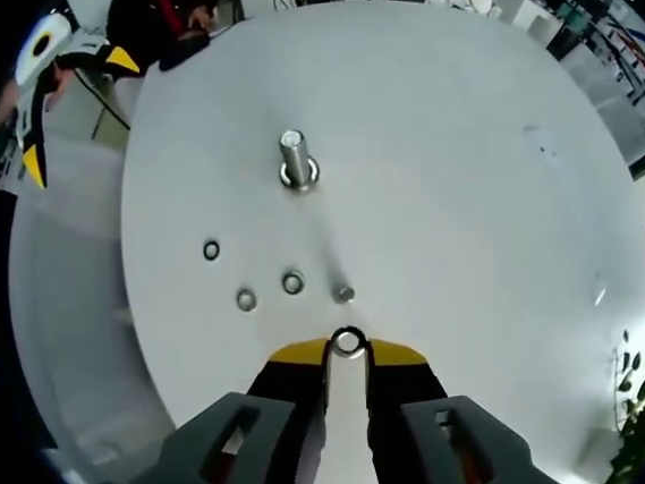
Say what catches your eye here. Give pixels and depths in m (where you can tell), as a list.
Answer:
- large upright bolt (297, 160): 0.171 m
- washer (349, 344)
- small upright bolt (344, 293): 0.193 m

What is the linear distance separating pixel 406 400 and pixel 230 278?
179mm

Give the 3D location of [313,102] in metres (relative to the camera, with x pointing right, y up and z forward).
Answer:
(-0.013, 0.159, 0.244)

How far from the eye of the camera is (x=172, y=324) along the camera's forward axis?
195 mm

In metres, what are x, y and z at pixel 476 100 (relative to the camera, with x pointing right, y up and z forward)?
(0.213, 0.199, 0.244)

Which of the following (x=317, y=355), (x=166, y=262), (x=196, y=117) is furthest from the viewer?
(x=196, y=117)

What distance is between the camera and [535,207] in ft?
0.67

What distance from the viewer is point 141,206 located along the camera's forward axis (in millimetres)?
225

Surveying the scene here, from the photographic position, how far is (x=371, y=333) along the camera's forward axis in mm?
187

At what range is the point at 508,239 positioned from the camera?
19.9 cm

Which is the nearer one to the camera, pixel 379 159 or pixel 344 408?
pixel 344 408

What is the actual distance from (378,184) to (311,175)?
0.06m

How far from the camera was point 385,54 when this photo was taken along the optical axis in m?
0.27

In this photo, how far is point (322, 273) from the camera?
0.20 meters

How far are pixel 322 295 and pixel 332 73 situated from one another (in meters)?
0.27

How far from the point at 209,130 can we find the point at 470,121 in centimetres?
32.2

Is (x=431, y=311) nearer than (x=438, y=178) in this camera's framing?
Yes

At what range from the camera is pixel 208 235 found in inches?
8.38
